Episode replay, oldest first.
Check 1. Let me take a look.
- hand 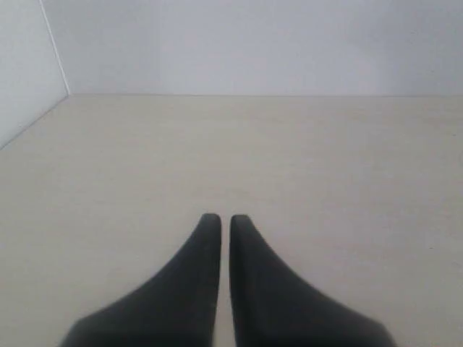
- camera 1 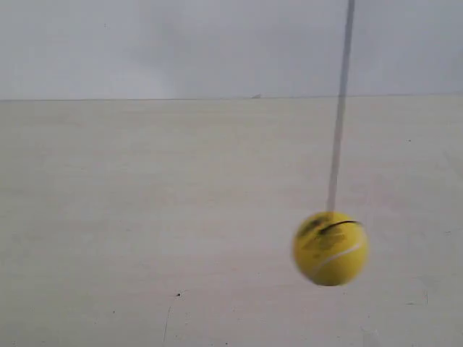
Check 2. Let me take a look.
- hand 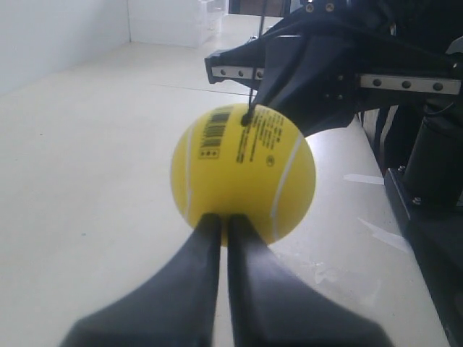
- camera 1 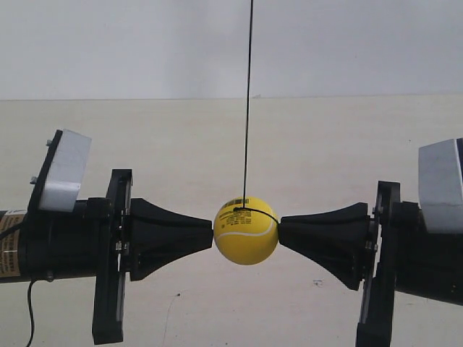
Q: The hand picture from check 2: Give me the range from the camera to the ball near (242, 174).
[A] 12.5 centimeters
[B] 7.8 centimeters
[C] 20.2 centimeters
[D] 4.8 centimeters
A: [A]
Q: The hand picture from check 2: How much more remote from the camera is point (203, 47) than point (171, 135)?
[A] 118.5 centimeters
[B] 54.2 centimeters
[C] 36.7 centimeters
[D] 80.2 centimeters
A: [B]
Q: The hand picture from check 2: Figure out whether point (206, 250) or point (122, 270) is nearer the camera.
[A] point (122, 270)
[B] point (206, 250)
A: [B]
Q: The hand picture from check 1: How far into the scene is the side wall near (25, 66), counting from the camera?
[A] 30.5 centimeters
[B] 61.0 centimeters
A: [B]
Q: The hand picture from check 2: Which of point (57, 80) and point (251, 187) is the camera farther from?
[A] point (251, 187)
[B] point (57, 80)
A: [B]
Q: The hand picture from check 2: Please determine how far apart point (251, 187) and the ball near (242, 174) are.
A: 0.5 centimeters
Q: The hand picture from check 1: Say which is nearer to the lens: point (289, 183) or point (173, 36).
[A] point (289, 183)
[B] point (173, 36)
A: [A]
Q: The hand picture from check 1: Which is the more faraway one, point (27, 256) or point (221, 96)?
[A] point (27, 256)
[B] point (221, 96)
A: [B]
